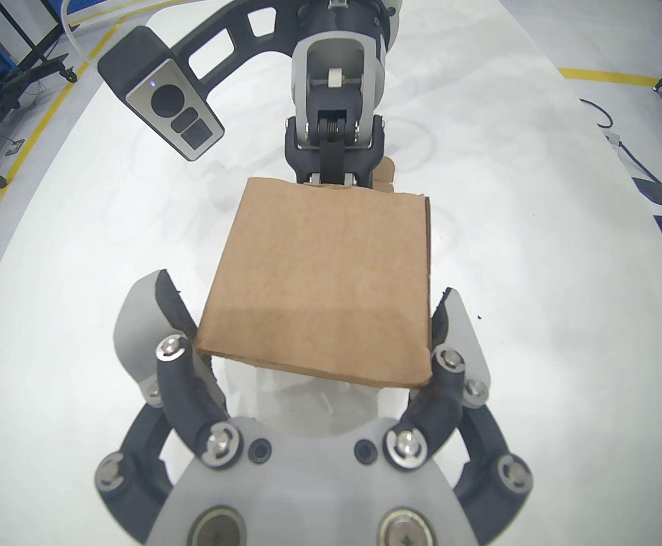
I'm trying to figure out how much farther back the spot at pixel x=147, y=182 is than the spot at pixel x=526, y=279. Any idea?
~57mm
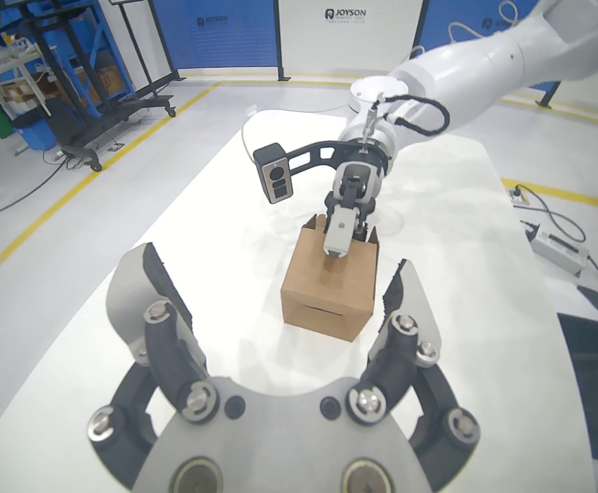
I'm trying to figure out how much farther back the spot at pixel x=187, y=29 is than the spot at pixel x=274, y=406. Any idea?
~2440mm
